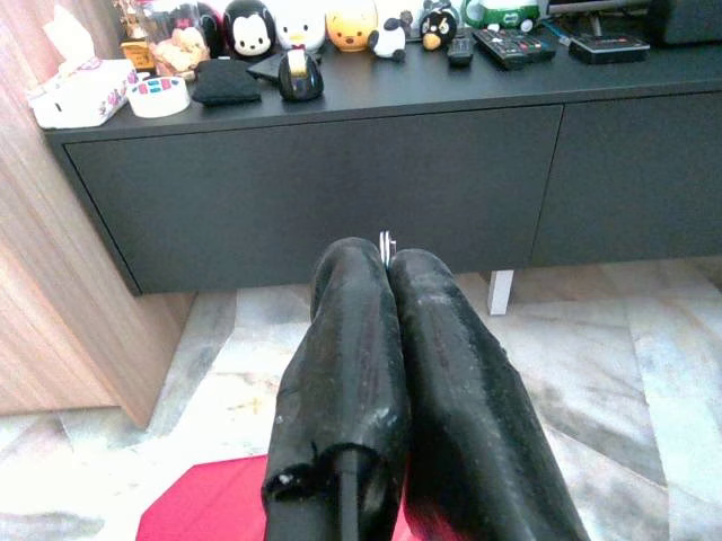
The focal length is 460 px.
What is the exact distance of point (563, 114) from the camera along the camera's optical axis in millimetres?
699

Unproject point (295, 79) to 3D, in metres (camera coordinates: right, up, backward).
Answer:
(-0.100, 0.282, -0.708)

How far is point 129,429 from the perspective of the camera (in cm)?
93.0

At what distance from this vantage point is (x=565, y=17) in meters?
0.894

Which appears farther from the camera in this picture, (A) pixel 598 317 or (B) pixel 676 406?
(A) pixel 598 317

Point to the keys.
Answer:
(385,245)

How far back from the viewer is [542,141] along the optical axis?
72.6 cm

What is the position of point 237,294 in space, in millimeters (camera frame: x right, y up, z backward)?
(-327, -92, -1222)

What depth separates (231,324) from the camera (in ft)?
3.741

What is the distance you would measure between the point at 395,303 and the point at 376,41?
35.13 inches

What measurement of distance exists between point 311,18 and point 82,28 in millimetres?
397

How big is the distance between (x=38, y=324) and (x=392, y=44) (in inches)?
30.41

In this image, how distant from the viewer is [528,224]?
827mm

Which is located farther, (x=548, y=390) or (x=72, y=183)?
(x=548, y=390)

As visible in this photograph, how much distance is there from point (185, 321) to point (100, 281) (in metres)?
0.340

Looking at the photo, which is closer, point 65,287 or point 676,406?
point 65,287

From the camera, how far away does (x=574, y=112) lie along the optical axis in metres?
0.697

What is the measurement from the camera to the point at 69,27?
69.6cm
